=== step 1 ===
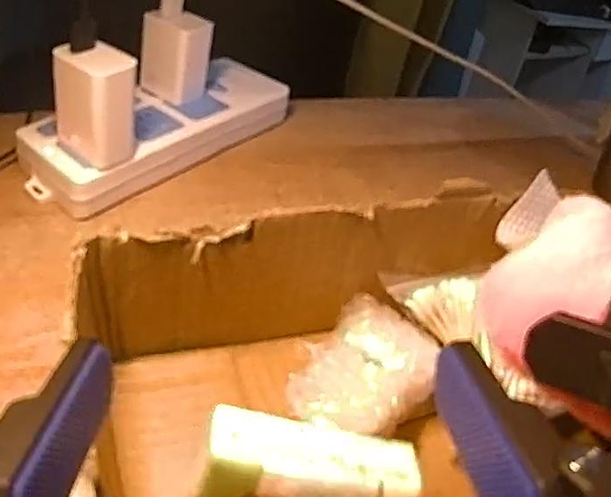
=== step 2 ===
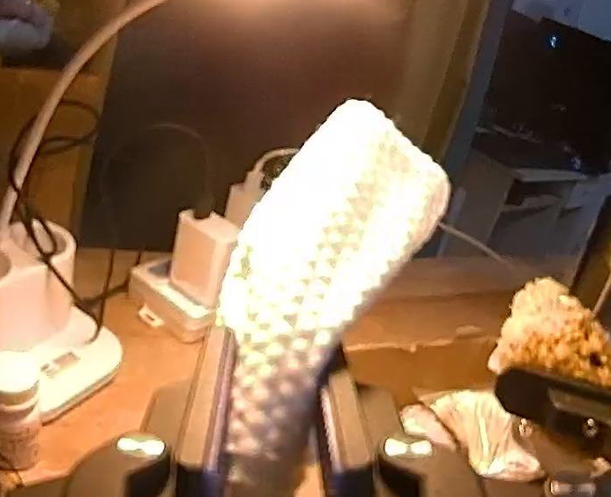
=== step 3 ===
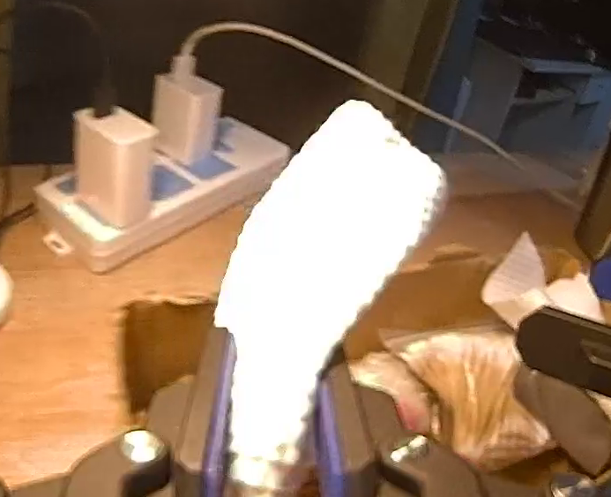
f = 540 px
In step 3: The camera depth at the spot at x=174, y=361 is 222 mm.
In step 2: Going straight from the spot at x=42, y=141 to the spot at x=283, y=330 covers 287 mm.
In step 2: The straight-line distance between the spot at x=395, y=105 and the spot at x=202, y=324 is 720 mm.
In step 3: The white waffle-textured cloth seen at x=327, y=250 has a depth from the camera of 115 mm.
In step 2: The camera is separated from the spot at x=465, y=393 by 339 mm.
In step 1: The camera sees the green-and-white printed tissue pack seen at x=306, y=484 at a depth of 143 mm.
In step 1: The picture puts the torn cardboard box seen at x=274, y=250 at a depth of 207 mm.
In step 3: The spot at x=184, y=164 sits 368 mm from the camera.
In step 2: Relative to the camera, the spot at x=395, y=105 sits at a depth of 979 mm.
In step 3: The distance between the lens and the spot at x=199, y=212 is 355 mm.
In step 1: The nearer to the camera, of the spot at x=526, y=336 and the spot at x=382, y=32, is the spot at x=526, y=336.
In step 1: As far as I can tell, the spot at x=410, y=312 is 230 mm from the camera.
